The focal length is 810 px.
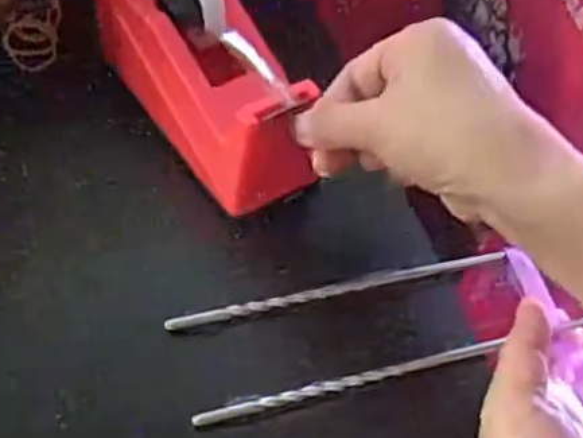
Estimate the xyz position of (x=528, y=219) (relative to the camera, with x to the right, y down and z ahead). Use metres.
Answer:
(0.091, 0.000, 0.322)

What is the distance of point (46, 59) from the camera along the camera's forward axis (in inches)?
20.31

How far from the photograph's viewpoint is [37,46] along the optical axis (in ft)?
1.683

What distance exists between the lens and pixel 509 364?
0.334 meters

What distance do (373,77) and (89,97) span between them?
0.226m

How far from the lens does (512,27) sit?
585 mm

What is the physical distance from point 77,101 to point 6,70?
0.158 feet

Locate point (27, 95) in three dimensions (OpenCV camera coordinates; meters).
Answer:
(-0.169, -0.079, 0.509)

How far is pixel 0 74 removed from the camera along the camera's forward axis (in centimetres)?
50.1

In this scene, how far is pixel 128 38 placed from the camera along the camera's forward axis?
1.469 ft

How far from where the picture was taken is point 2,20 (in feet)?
1.644

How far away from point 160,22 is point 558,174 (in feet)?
0.717

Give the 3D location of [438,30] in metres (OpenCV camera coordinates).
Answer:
(0.062, -0.081, 0.355)

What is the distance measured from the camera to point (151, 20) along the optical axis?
16.72 inches

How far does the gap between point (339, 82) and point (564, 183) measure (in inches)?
4.81

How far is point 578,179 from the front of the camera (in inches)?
12.29

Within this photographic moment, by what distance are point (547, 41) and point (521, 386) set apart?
1.008 ft

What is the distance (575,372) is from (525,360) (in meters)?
0.068
